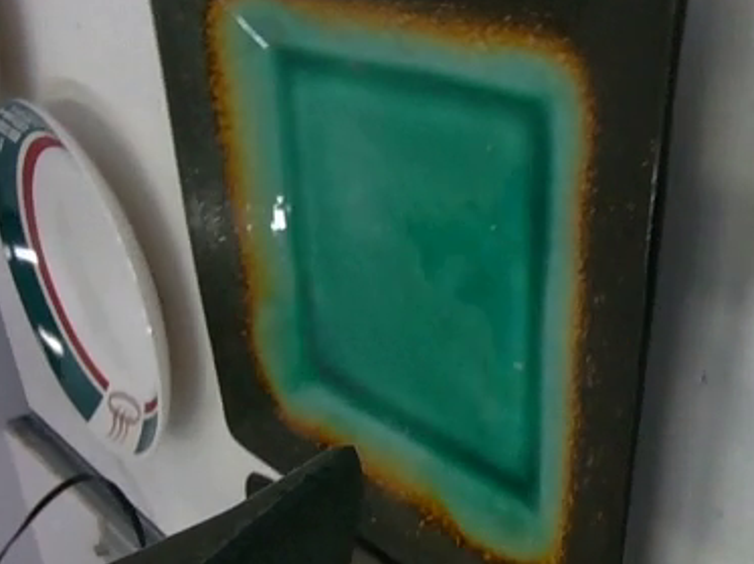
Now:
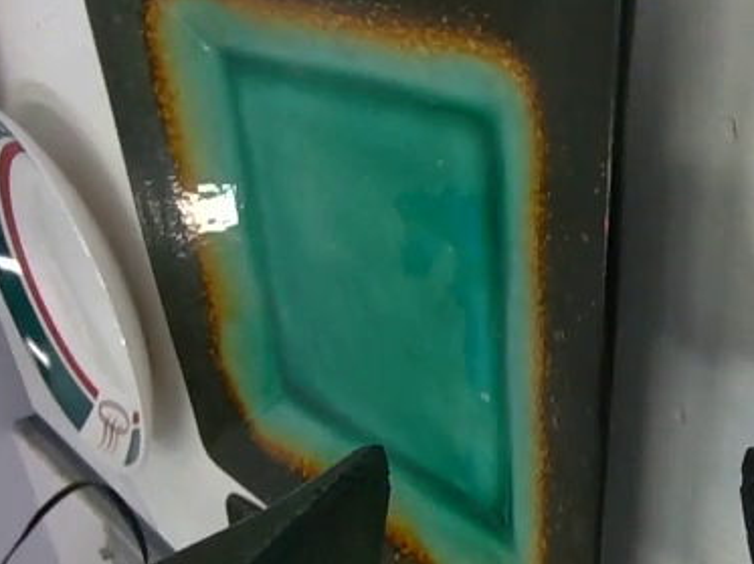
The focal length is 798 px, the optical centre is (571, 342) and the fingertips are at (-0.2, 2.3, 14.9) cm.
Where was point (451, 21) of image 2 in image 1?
[514, 19]
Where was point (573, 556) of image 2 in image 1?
[600, 504]
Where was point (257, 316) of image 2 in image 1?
[292, 298]
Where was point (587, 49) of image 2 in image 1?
[640, 44]
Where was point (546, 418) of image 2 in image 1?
[581, 378]
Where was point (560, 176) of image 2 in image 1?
[609, 154]
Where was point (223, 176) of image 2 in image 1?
[269, 165]
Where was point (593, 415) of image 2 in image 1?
[631, 367]
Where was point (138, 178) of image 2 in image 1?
[187, 166]
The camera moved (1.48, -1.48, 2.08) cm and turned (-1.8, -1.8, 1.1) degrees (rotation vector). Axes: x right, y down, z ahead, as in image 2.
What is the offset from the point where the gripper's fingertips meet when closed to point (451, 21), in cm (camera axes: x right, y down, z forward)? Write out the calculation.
Same point in image 1: (514, 19)
Lens distortion: small
With the camera's turn undone = (514, 19) rotated by (1.8, 1.8, -1.1) degrees = (532, -9)
Parallax in x = 532 − 451 = 81 px
Pixels from centre = 532 − 571 = -39 px
Depth = (focal length × move right − pixels from centre × move ahead) ÷ parallax = (798 × 1.48 − (-39) × 2.08) ÷ 81 = (1181.04 − (-81.12)) ÷ 81 = 1262.16 ÷ 81 = 15.6 cm
Right of the camera = (x − centre x) × depth ÷ focal length = (451 − 571) × 15.6 ÷ 798 = -2.3 cm
Down from the camera = (y − centre y) × depth ÷ focal length = (21 − 342) × 15.6 ÷ 798 = -6.3 cm
From the fingertips = (right, down, depth) − fingertips = (-2.3, -6.3, 15.6) − (-0.2, 2.3, 14.9) = (-2.1, -8.6, 0.7) cm
Would closing now pinch that exact spot? no
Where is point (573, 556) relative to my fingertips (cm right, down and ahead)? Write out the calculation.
Same point in image 1: (600, 504)
Lens distortion: small
With the camera's turn undone = (600, 504) rotated by (1.8, 1.8, -1.1) degrees = (628, 477)
Parallax in y = 477 − 556 = -79 px
Pixels from centre = 477 − 342 = 135 px
Depth = (focal length × move down − pixels from centre × move ahead) ÷ parallax = (798 × (-1.48) − 135 × 2.08) ÷ (-79) = (-1181.04 − 280.8) ÷ (-79) = -1461.84 ÷ (-79) = 18.5 cm
Right of the camera = (x − centre x) × depth ÷ focal length = (573 − 571) × 18.5 ÷ 798 = 0.0 cm
Down from the camera = (y − centre y) × depth ÷ focal length = (556 − 342) × 18.5 ÷ 798 = 5.0 cm
From the fingertips = (right, down, depth) − fingertips = (0.0, 5.0, 18.5) − (-0.2, 2.3, 14.9) = (0.2, 2.7, 3.6) cm
Would closing now pinch that exact spot? no
